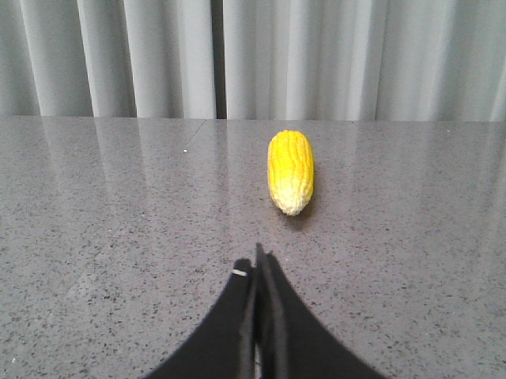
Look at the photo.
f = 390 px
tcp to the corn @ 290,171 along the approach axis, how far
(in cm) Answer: The corn @ 290,171 is 24.8cm ahead.
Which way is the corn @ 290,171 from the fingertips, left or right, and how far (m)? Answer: That's 0.033m to the right.
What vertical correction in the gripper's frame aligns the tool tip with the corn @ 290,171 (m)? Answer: Go 0.050m down.
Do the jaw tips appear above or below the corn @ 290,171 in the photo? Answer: In the photo, the jaw tips are below the corn @ 290,171.
